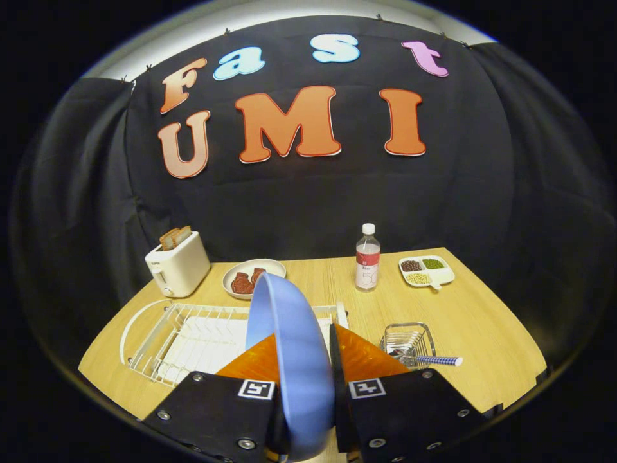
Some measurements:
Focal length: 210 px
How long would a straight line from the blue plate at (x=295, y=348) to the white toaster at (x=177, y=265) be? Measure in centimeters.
53.5
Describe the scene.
A gripper holds a blue dish over a wooden table set with a toaster, a dish rack, a bottle, a wire basket and dishes of food. Behind the table hangs a dark curtain with colorful letters on it.
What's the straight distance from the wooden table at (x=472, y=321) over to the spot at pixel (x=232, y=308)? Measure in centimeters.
51.9
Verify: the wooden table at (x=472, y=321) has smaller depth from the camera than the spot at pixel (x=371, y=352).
no
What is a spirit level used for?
It shows whether a surface is perfectly horizontal or vertical.
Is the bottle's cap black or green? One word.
White
